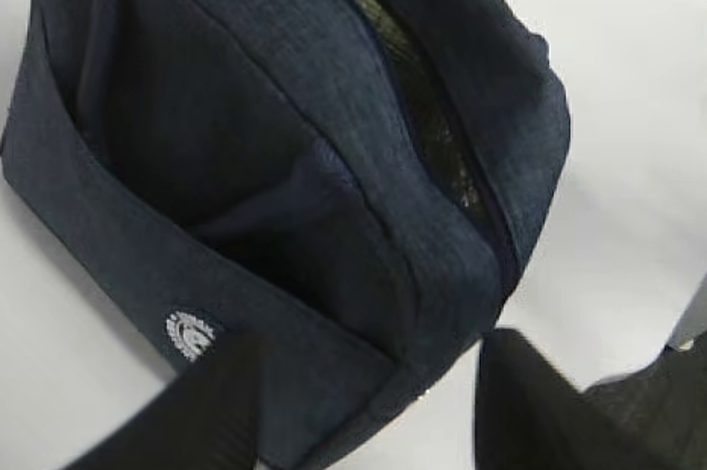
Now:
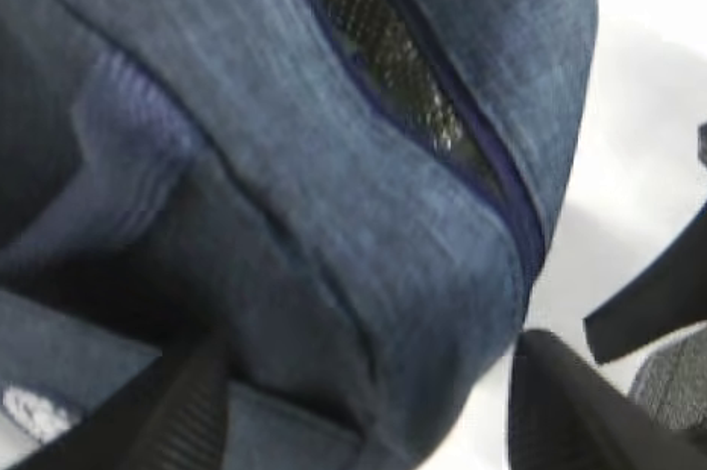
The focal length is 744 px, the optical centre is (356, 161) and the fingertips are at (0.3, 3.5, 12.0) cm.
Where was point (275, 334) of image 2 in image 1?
[361, 293]
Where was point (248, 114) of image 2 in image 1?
[374, 175]
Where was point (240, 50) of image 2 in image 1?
[371, 140]
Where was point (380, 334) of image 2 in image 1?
[425, 292]
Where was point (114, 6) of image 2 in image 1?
[323, 116]
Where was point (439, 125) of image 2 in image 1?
[461, 189]
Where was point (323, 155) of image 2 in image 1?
[404, 200]
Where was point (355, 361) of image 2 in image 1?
[408, 307]
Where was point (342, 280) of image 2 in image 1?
[412, 262]
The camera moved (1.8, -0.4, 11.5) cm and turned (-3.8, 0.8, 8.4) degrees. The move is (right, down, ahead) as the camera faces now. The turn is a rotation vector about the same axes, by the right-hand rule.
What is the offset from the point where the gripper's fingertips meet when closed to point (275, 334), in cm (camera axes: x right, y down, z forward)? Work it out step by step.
Same point in image 1: (361, 293)
Lens distortion: small
Without the rotation = (361, 293) rotated by (3.8, -0.8, -8.4) degrees = (366, 241)
Shift in y = 241 - 334 = -93 px
Pixels from centre = 241 - 161 = 80 px
Depth = (focal length * move down - pixels from centre * move ahead) / shift = (744 * (-0.4) - 80 * 11.5) / (-93) = (-297.6 - 920) / (-93) = -1217.6 / (-93) = 13.1 cm
Right of the camera = (x - centre x) * depth / focal length = (275 - 356) * 13.1 / 744 = -1.4 cm
Down from the camera = (y - centre y) * depth / focal length = (334 - 161) * 13.1 / 744 = 3.0 cm
Offset = (right, down, depth) - fingertips = (-1.4, 3.0, 13.1) - (0.3, 3.5, 12.0) = (-1.7, -0.5, 1.1) cm
Between the fingers? maybe
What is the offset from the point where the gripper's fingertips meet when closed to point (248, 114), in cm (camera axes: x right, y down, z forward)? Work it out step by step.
Same point in image 1: (374, 175)
Lens distortion: small
Without the rotation = (374, 175) rotated by (3.8, -0.8, -8.4) degrees = (362, 124)
Shift in x = 362 - 248 = 114 px
Pixels from centre = 362 - 356 = 6 px
Depth = (focal length * move right - pixels from centre * move ahead) / shift = (744 * 1.8 - 6 * 11.5) / 114 = (1339.2 - 69) / 114 = 1270.2 / 114 = 11.1 cm
Right of the camera = (x - centre x) * depth / focal length = (248 - 356) * 11.1 / 744 = -1.6 cm
Down from the camera = (y - centre y) * depth / focal length = (114 - 161) * 11.1 / 744 = -0.7 cm
Offset = (right, down, depth) - fingertips = (-1.6, -0.7, 11.1) - (0.3, 3.5, 12.0) = (-1.9, -4.2, -0.9) cm
Between the fingers? no
